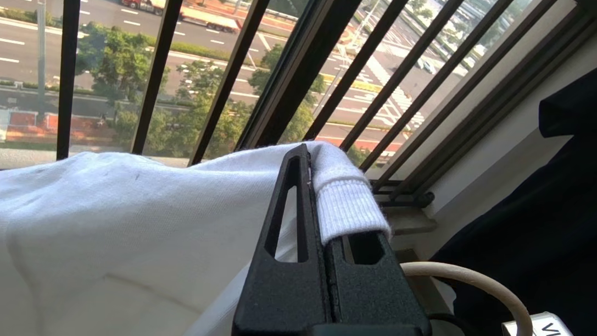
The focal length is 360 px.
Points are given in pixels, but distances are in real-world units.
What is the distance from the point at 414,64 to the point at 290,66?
0.348m

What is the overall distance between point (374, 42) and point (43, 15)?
61.7 centimetres

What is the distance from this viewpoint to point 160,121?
0.737 metres

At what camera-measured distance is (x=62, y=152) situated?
2.148 feet

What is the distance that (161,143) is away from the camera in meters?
0.789

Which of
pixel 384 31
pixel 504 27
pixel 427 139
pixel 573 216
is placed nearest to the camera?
pixel 573 216

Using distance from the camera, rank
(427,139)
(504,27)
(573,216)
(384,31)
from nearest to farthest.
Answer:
(573,216) < (384,31) < (504,27) < (427,139)

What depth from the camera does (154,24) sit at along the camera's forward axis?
57.2 centimetres

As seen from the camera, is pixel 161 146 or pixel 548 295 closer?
pixel 548 295

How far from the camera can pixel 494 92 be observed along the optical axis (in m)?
1.065

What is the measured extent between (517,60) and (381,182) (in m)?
0.513

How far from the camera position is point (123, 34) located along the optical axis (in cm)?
56.4

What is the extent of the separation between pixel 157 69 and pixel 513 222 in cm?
69.5

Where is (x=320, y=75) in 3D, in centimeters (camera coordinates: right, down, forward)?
(4.7, -20.4, 79.4)

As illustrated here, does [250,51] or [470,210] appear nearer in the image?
[250,51]

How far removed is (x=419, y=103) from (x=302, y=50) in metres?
0.432

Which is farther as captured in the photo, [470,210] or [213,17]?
[470,210]

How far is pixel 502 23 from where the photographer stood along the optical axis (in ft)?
3.092

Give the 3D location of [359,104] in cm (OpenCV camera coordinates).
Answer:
(15.5, -16.4, 92.9)

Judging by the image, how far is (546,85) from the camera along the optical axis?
1066mm

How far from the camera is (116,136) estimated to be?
2.390 feet

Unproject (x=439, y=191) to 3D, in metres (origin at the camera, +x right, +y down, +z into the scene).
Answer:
(0.519, 0.088, 1.342)

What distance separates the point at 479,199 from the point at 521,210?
657mm
